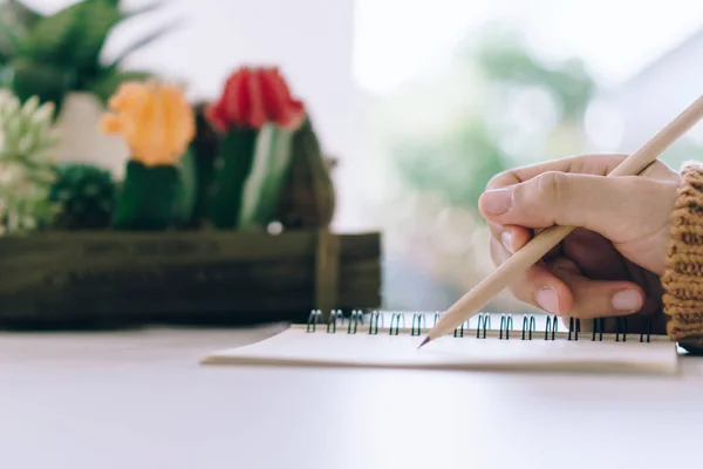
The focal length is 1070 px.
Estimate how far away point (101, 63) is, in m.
0.78
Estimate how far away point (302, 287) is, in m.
0.61
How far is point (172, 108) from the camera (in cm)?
63.2
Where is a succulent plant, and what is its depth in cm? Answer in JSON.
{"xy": [245, 143], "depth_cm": 64.4}
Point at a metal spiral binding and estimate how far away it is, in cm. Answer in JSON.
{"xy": [479, 326], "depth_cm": 47.3}
